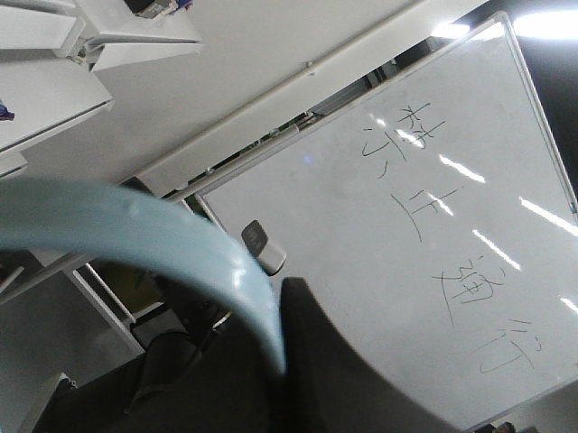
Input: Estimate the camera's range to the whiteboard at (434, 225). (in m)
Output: 1.208 m
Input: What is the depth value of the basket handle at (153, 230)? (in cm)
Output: 7.2 cm
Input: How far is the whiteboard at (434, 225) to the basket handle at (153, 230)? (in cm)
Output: 122.1 cm
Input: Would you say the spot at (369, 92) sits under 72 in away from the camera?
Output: yes
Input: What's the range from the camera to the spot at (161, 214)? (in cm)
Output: 7.6 cm
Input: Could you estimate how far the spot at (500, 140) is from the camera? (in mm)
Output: 1137 mm
